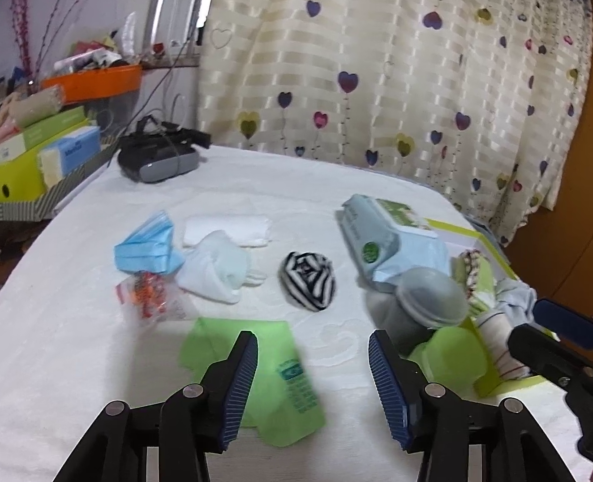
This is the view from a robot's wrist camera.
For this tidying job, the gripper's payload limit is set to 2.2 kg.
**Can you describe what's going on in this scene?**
A gripper is reaching over a white-covered table scattered with small household items, including a face mask, a striped bundle, a wipes packet and a green plastic bag. A dark headset sits toward the back, and boxes and containers are gathered at the sides. A curtain with a heart pattern hangs behind the table.

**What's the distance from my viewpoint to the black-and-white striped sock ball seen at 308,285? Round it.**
around 25 cm

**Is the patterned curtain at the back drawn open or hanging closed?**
The curtain is hanging closed.

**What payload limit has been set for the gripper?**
The payload limit is set to 2.2 kg.

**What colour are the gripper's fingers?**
The gripper's fingers are black.

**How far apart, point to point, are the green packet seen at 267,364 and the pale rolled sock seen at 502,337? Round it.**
around 21 cm

